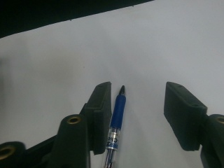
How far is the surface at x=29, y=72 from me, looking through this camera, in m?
The surface at x=29, y=72 sits about 0.209 m away.
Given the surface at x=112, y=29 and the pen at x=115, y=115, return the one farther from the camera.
The surface at x=112, y=29 is further.
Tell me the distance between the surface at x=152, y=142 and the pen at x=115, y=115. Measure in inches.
Somewhere around 1.8 in.
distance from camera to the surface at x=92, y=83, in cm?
The depth is 19.3 cm.
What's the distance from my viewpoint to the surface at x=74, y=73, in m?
Roughly 0.205 m.
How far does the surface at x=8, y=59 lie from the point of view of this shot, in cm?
22.7 cm from the camera.
